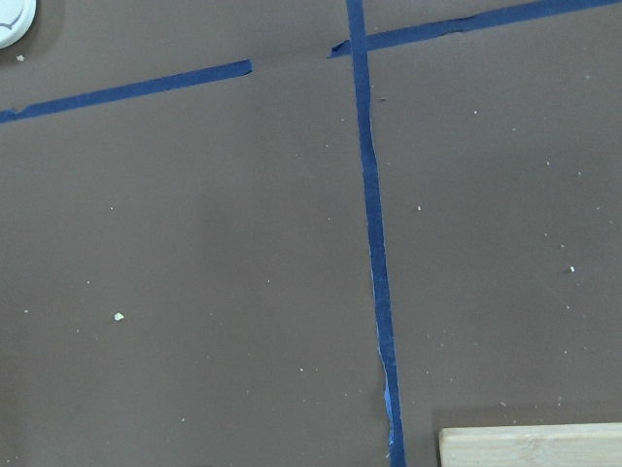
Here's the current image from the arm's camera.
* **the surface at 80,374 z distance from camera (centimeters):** 33.2
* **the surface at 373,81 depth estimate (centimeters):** 28.6
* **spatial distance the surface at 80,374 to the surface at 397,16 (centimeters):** 33.4
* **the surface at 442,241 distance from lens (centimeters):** 27.4
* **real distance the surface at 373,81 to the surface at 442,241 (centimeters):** 11.0
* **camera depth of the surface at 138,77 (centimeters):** 32.6
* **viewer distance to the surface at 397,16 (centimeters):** 28.3
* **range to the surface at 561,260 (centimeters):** 25.8
